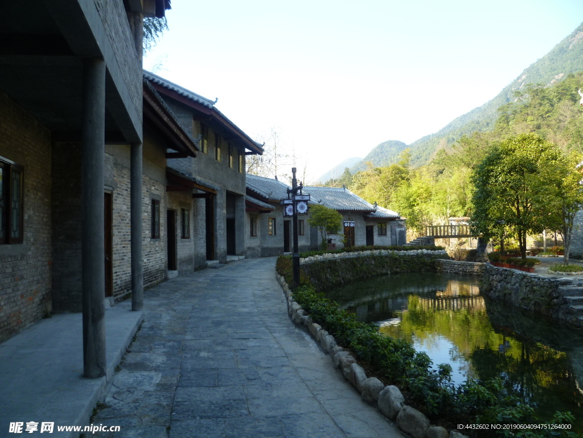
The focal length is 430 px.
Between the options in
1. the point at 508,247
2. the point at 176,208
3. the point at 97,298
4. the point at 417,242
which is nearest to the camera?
the point at 97,298

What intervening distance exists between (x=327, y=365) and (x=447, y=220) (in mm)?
32775

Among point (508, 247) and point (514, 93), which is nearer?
point (508, 247)

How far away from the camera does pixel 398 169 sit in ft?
162

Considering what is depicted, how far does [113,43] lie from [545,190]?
578 inches

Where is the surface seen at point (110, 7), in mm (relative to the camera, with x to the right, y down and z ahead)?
(-1822, -2131, 4344)

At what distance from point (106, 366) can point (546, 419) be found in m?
5.38

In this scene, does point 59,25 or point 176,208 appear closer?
point 59,25

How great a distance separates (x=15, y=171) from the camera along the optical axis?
5.54 m

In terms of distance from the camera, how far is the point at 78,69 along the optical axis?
4.23m

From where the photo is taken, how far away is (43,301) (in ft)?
20.9

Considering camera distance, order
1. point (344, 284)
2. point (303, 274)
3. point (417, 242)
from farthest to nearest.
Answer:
point (417, 242) > point (344, 284) > point (303, 274)

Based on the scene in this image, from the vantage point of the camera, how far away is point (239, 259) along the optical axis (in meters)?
20.1

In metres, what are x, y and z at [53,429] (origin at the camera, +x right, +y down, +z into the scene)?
(-1.57, 1.39, 2.84)

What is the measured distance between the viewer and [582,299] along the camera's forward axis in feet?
37.6

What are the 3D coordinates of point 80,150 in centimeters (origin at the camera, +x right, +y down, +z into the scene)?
(-334, -108, 683)

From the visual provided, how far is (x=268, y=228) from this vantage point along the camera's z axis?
81.5 feet

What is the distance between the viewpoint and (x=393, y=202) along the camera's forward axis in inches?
1769

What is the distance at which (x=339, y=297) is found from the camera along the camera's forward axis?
16.3 m

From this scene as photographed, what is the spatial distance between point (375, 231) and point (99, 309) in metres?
27.9

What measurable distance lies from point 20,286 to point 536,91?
61.7 m

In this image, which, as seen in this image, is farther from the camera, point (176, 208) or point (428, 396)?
point (176, 208)

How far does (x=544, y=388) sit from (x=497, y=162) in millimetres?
12851
